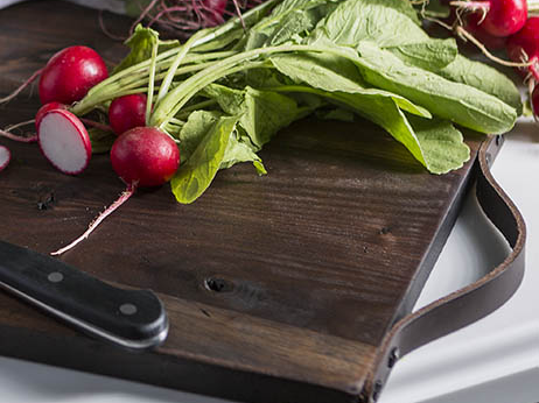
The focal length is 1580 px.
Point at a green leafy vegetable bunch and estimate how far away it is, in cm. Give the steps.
Location: (310, 73)
Edge pixels: (72, 108), (503, 73)
Apparent size = √((503 - 72)² + (108 - 73)²) = 432 px
Physical size ≈ 21.8 cm
Depth = focal length · physical size / apparent size = 1580 · 21.8 / 432 = 79.7 cm
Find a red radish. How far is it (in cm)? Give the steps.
Location: (135, 168)
Edge pixels: (57, 255), (166, 133)
Apparent size = √((166 - 57)² + (255 - 133)²) = 164 px
Physical size ≈ 7.8 cm
Depth = focal length · physical size / apparent size = 1580 · 7.8 / 164 = 75.1 cm
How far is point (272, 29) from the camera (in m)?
0.827
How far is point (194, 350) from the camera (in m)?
0.667
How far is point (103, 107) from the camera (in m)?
0.821
